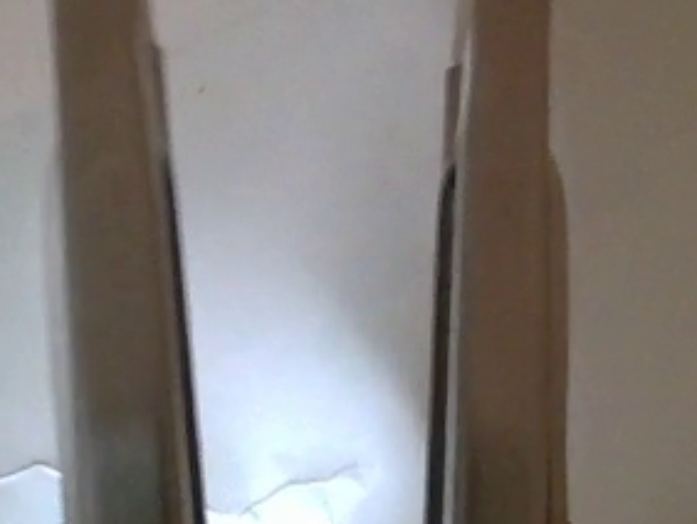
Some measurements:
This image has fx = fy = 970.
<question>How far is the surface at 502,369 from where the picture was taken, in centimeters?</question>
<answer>About 7.7 cm.</answer>
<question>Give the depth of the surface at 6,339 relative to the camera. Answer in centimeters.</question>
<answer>Approximately 20.9 cm.</answer>
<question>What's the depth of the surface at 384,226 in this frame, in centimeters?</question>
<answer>Looks like 18.5 cm.</answer>
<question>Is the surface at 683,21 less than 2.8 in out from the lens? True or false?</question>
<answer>false</answer>
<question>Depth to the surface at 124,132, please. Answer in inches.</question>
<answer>It's roughly 3.0 in from the lens.</answer>
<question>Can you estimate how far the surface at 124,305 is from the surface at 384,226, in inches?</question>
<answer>About 4.5 in, straight-line.</answer>
